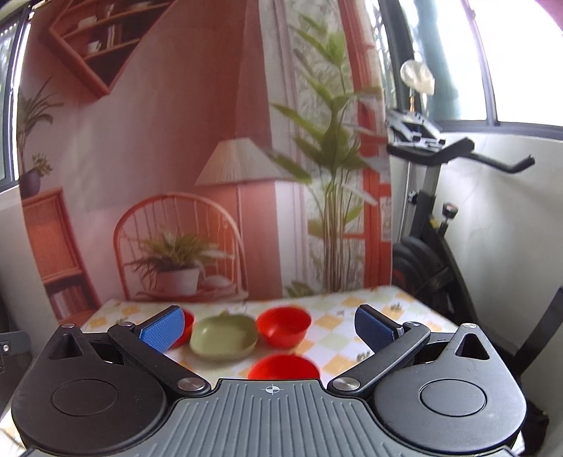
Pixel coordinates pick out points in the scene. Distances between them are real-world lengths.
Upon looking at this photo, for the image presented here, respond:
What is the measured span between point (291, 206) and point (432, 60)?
1.22m

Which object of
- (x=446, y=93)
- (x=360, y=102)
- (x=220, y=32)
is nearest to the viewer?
(x=220, y=32)

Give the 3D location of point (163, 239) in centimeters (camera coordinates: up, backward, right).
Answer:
(1.8, -76.8, -32.9)

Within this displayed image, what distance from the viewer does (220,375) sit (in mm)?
475

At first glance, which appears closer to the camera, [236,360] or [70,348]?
[70,348]

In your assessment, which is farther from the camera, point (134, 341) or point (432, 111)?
point (432, 111)

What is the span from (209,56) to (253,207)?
481 mm

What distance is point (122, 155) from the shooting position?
64.8 centimetres

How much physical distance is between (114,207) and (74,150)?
0.24m

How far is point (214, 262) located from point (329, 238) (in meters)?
0.38

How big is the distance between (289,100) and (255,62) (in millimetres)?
158

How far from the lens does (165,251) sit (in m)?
0.79

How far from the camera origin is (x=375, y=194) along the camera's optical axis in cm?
81.2

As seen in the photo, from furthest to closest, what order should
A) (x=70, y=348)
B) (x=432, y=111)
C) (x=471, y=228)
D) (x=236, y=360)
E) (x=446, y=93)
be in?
1. (x=432, y=111)
2. (x=446, y=93)
3. (x=471, y=228)
4. (x=236, y=360)
5. (x=70, y=348)

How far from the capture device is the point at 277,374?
447mm

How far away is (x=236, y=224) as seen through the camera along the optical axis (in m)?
0.79

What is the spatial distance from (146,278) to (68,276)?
1.027ft

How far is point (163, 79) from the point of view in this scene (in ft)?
1.96

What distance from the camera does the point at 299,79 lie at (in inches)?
26.42

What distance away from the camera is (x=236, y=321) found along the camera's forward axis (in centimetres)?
62.2

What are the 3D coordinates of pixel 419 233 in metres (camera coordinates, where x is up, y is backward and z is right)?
(0.042, -0.850, 0.546)

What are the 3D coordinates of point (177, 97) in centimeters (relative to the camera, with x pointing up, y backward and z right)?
(41.7, -62.7, -26.0)
